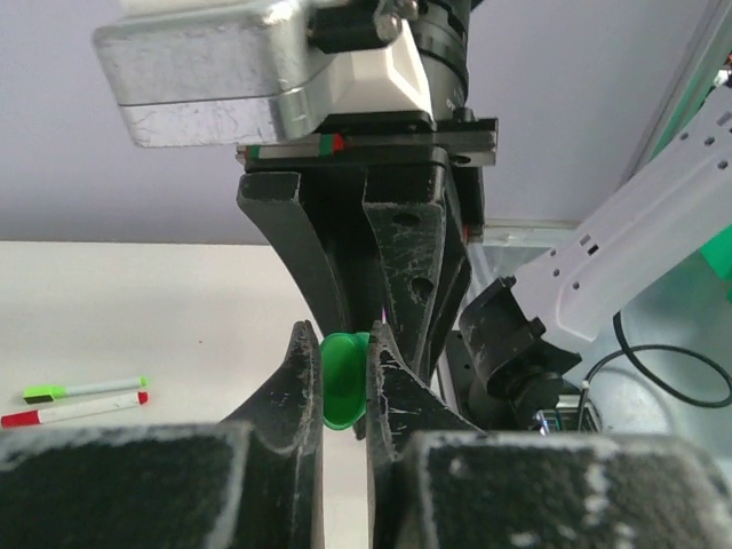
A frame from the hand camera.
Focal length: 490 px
<question>Find the distance between the surface at 146,291 and the camera. Measure in meters.</question>
<answer>0.563</answer>
<question>Figure out whether the surface at 144,44 or the surface at 292,238 is nearer the camera.</question>
<answer>surface at 144,44</answer>
<question>Which of the surface at 563,187 and the surface at 259,416 is at the greater distance from the camera?</question>
<answer>surface at 563,187</answer>
<question>Depth of the surface at 23,268 from the viewer? Measure in meters.</question>
<answer>0.572</answer>
<question>what is distance of the surface at 486,263 to the camera
Measure in meters.</question>
<answer>0.668</answer>
<question>How distant is the surface at 259,416 from the surface at 292,238? Measure in meters.</question>
<answer>0.105</answer>
<question>distance from the surface at 23,268 to the surface at 144,44? Measure in meters.</question>
<answer>0.613</answer>
